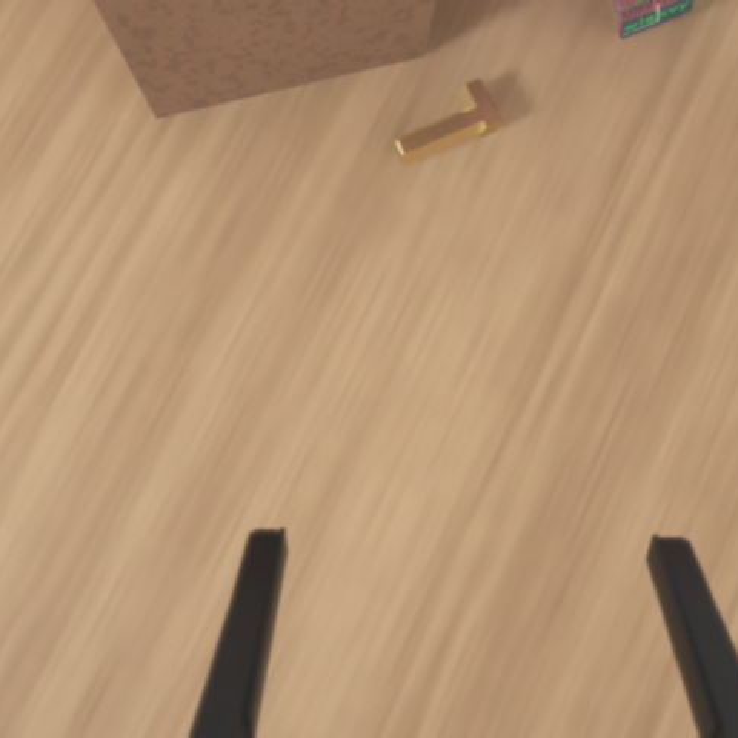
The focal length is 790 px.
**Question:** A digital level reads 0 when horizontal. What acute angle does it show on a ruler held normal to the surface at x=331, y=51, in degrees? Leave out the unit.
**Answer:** 0

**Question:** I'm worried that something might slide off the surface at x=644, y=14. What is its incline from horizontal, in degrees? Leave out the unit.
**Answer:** 90

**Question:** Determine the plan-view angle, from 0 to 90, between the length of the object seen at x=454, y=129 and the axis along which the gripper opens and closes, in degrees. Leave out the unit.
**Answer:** 26

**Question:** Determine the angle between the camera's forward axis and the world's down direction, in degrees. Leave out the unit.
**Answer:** 7

